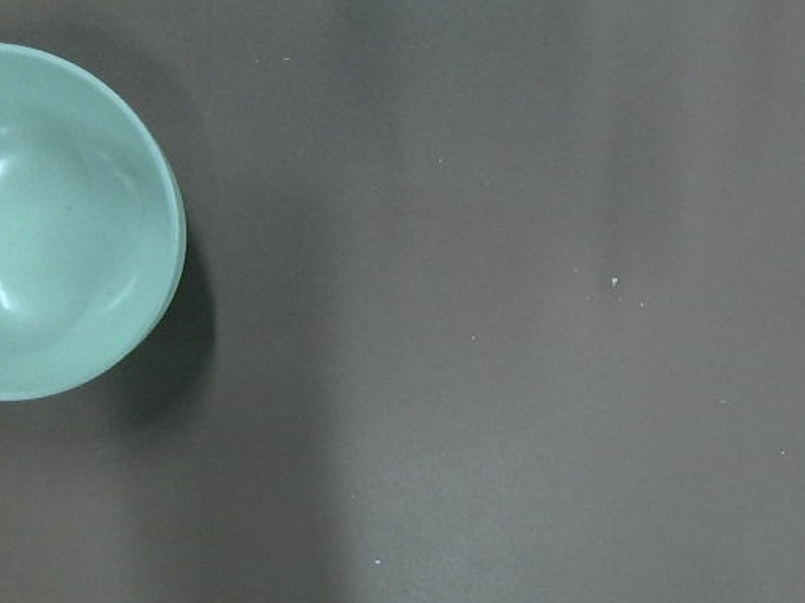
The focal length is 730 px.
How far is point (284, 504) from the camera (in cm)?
35.1
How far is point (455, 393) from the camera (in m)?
0.353
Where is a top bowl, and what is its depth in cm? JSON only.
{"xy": [87, 207], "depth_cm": 32.9}
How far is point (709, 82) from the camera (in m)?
0.348
